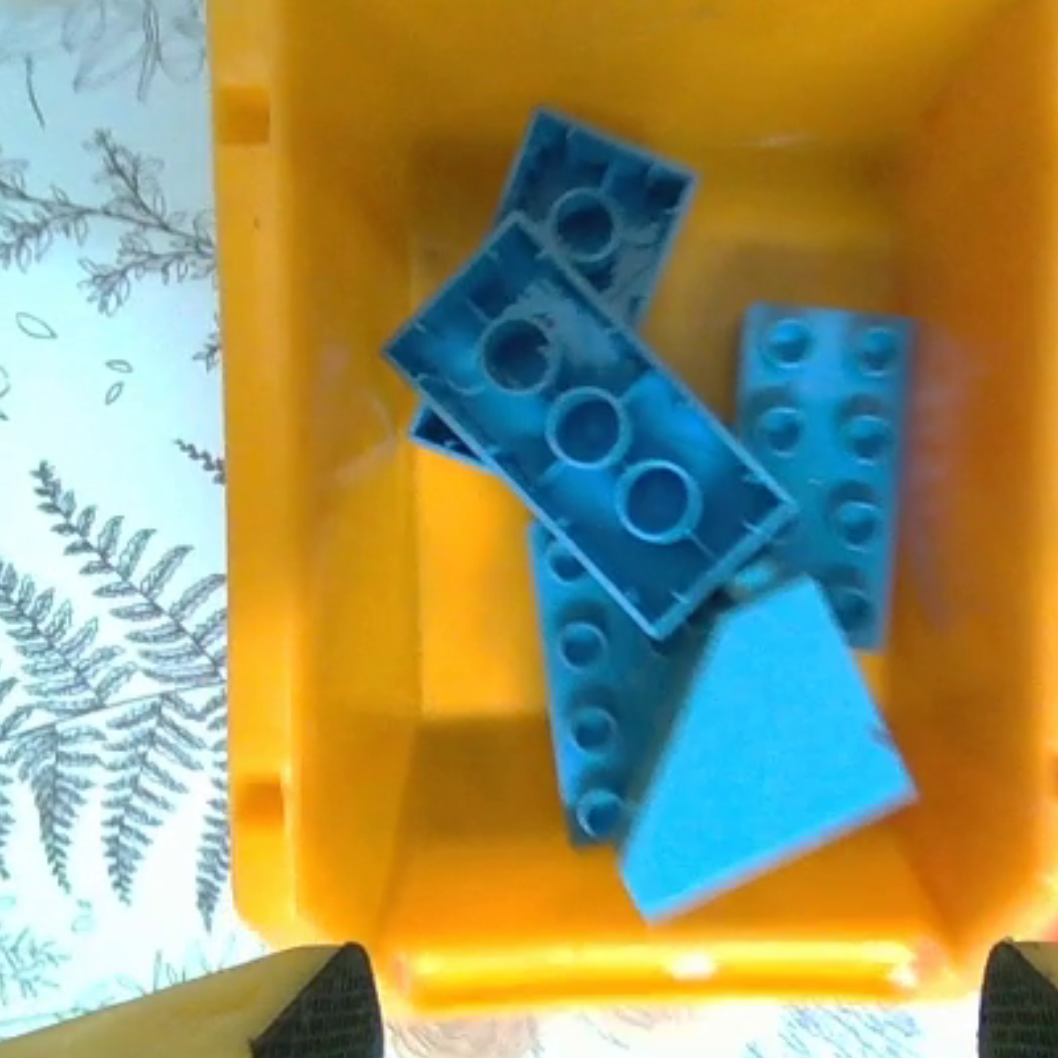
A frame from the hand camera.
Seen from the camera, of the yellow bin at pixel (905, 144) and the blue brick at pixel (525, 363) the further one is the yellow bin.
The longest side of the blue brick at pixel (525, 363) is approximately 64 millimeters.
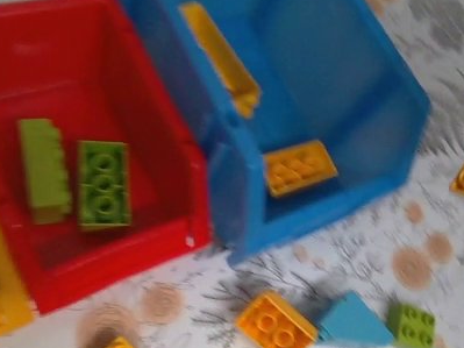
Seen from the camera, of the light green lego at pixel (409, 324) and the lime green lego at pixel (45, 175) the further one is the light green lego.
The longest side of the lime green lego at pixel (45, 175) is approximately 70 millimeters.
